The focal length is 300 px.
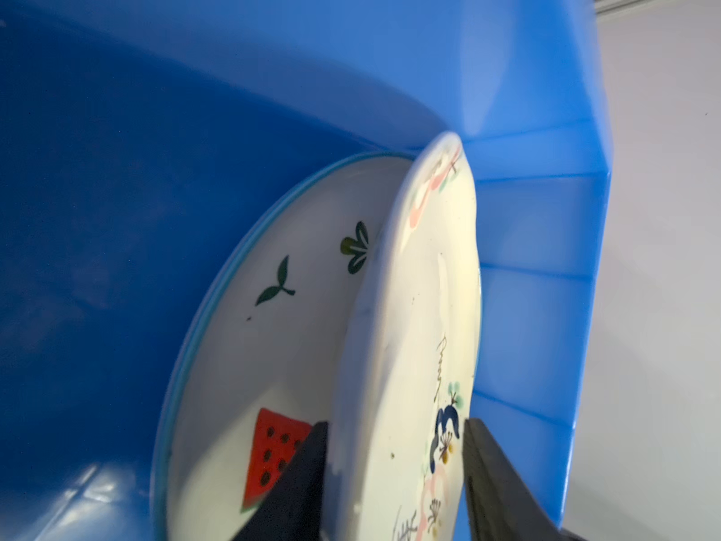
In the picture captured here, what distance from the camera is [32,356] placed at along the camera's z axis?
8.0 cm

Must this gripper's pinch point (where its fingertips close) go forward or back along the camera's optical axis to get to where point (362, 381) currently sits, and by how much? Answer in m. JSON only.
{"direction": "back", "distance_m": 0.021}

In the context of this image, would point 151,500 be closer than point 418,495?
Yes

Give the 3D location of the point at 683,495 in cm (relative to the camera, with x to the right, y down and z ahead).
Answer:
(58.9, 38.3, 49.6)

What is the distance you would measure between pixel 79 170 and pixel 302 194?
0.189 feet

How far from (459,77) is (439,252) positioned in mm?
58

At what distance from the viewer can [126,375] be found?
0.092 m

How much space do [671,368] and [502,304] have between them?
0.529m

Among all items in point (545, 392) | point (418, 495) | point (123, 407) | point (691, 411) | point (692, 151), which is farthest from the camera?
point (691, 411)

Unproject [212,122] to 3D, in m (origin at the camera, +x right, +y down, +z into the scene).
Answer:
(-0.044, -0.042, 0.098)

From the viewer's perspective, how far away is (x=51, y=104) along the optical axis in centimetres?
7.5

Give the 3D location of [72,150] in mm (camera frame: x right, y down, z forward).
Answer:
(-67, -26, 79)

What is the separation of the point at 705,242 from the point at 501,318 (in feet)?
1.610

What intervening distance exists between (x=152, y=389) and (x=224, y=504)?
4.2 cm

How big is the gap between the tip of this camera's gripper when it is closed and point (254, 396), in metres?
0.047

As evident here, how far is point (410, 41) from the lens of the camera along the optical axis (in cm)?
6.6

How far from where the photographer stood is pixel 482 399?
0.228 metres

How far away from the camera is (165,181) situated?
0.092 metres

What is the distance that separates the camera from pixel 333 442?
0.238ft

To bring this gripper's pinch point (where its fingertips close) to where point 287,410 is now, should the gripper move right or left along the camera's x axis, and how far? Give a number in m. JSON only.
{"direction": "left", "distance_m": 0.036}

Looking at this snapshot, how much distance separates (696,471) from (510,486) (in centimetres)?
75.4

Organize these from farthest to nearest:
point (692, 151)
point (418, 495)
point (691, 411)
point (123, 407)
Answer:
1. point (691, 411)
2. point (692, 151)
3. point (418, 495)
4. point (123, 407)

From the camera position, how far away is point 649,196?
0.455 meters

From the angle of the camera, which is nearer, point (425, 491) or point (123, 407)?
point (123, 407)

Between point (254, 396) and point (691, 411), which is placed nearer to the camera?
point (254, 396)

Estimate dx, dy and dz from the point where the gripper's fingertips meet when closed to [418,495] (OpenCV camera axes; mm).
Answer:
(15, 39, 33)

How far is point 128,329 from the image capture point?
3.60 inches
